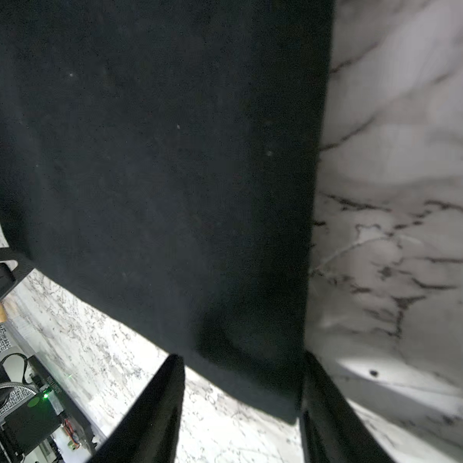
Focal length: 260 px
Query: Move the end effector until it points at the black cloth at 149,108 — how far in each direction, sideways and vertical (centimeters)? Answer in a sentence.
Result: Lining the jaws up with the black cloth at 149,108 requires a translation of 2.7 cm left and 8.3 cm up.
